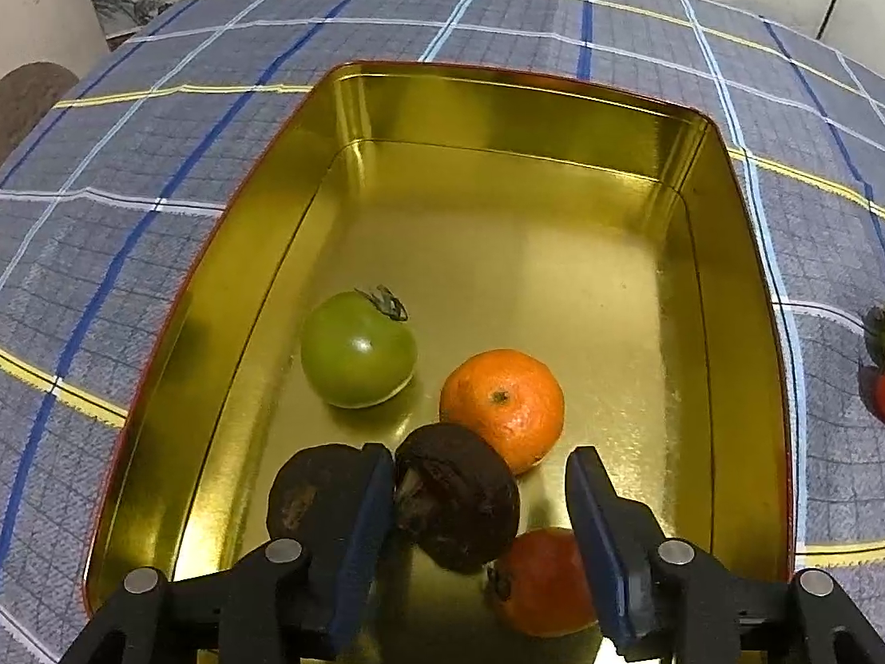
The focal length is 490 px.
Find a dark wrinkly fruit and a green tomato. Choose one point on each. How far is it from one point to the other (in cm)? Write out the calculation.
Dark wrinkly fruit: pixel (457, 496), depth ≈ 11.6 cm
Green tomato: pixel (359, 348), depth ≈ 14.2 cm
Offset across the image ≈ 4.6 cm
Depth offset = 14.2 − 11.6 = 2.6 cm
Straight-line distance = √(offset across the image² + depth offset²) = √(4.6² + 2.6²) = 5.3 cm
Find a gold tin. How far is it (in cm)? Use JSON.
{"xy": [739, 236], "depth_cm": 15.7}
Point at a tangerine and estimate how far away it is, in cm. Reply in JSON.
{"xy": [503, 408], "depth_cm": 13.5}
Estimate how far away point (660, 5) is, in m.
0.38
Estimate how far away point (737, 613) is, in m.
0.06
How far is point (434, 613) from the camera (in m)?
0.13
